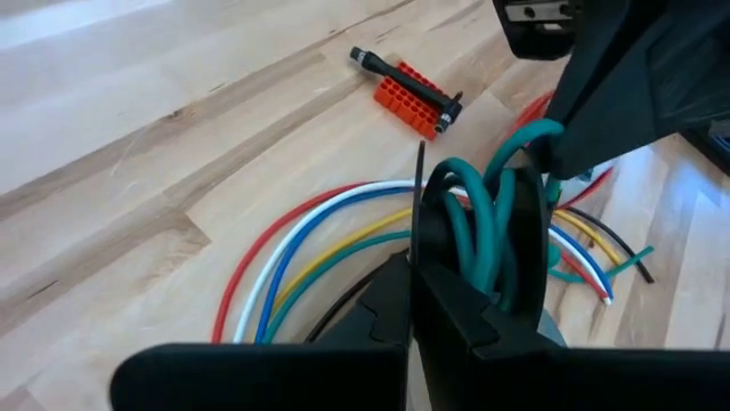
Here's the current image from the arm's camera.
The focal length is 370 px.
Along the camera's viewing axis, the small orange bit holder located at (400,106) is 31.0 cm out.
Looking through the camera, the surface at (621,175) is about 40.1 cm away.
The camera depth at the surface at (645,158) is 43.4 cm.
Measured from the camera, the surface at (227,254) is 22.0 cm away.
The nearer to the camera, of the surface at (367,24) and the surface at (469,287), is the surface at (469,287).
In camera coordinates, the surface at (224,171) has a depth of 24.2 cm.
The actual distance between the surface at (621,175) and the small orange bit holder located at (400,106) is close to 27.0 cm.
